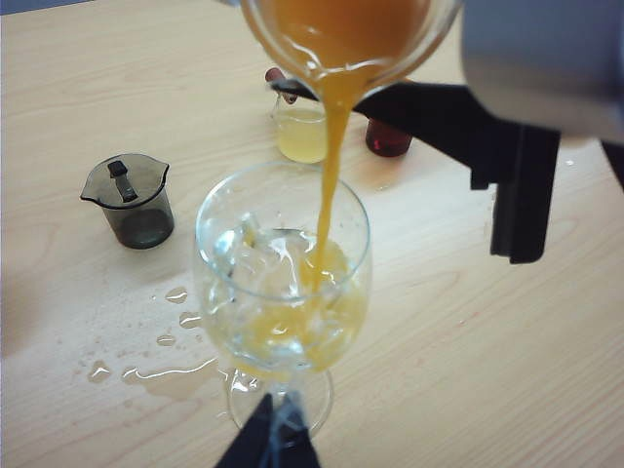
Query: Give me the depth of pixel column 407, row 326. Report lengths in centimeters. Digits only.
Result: 36.3
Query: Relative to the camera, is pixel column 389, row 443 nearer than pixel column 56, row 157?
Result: Yes
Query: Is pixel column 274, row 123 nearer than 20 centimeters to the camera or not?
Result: No
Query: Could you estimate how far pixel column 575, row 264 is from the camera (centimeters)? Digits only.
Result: 41.5
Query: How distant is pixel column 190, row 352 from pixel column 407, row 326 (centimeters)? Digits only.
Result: 17.2
